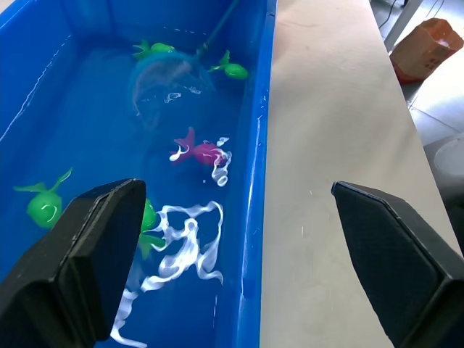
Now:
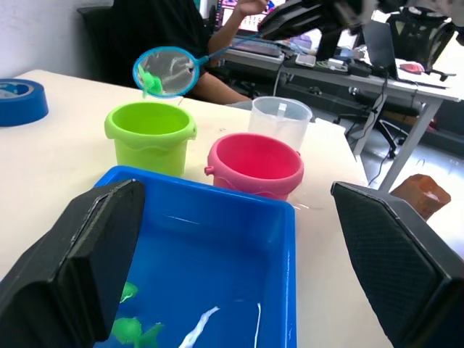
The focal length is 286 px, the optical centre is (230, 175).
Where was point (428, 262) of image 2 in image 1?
on the gripper
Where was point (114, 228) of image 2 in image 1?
on the gripper
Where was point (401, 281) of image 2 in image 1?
on the gripper
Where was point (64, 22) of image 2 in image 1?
out of view
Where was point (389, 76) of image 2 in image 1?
out of view
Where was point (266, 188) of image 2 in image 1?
out of view
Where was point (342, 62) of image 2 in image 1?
out of view
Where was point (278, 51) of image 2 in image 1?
out of view
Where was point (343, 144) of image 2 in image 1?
out of view
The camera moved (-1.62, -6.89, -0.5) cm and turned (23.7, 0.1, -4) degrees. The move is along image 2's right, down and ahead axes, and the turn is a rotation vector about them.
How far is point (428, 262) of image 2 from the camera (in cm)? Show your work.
Match in image 1: it moves with the camera, so can't triangulate
Estimated depth ≈ 5.8 cm
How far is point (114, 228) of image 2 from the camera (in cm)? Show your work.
Match in image 1: it moves with the camera, so can't triangulate
Estimated depth ≈ 7.2 cm
